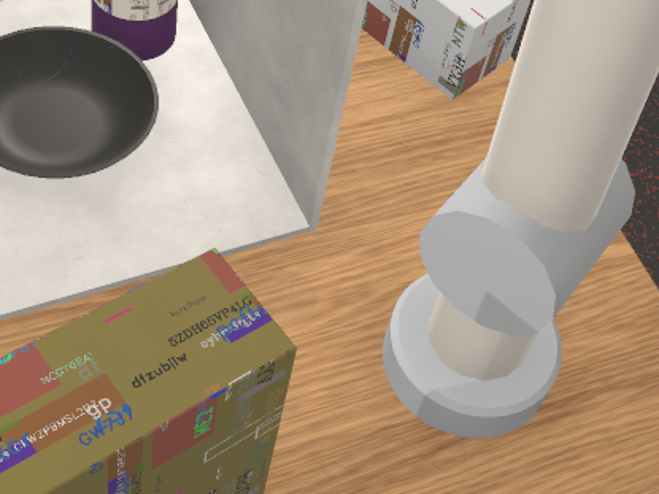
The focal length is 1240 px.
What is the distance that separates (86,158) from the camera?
82.4cm

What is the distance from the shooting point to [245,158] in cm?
85.0

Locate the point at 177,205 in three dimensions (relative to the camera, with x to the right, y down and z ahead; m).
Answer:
(-0.100, -0.027, 0.818)

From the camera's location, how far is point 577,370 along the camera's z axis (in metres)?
0.79

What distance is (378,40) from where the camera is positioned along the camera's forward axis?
94.0 cm

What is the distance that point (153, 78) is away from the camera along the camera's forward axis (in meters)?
0.84

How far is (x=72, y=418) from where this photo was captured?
486 millimetres

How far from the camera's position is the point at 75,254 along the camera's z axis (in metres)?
0.79

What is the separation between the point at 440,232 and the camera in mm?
640

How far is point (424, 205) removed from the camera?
0.85m
